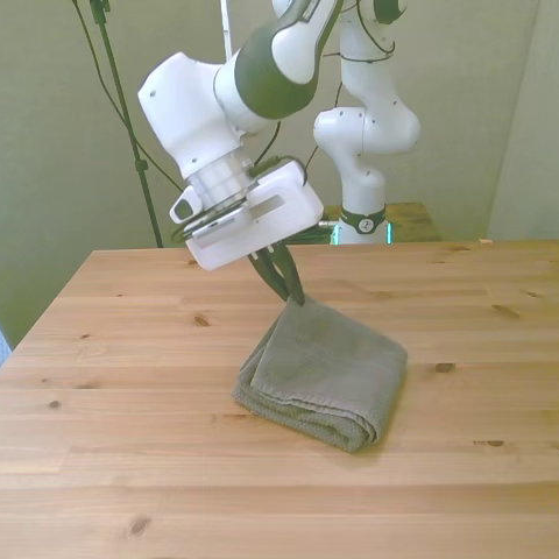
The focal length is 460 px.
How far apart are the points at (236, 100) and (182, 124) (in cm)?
7.3
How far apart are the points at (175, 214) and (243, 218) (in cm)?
9.6
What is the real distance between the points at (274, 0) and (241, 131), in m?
0.234
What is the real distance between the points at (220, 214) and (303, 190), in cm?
11.5
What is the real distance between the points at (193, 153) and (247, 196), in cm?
8.3
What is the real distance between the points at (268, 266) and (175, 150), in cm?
19.2
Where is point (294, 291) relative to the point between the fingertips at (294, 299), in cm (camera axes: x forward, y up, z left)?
-1.7, 1.2, 0.0
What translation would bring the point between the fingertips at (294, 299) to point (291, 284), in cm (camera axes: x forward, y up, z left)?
-2.1, 2.2, 0.3
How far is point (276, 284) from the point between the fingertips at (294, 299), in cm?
3.7
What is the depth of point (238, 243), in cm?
62.2
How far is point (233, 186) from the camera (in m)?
0.565
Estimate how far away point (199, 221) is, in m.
0.613
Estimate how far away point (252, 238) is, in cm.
60.9
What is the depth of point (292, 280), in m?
0.643
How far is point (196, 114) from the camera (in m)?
0.539
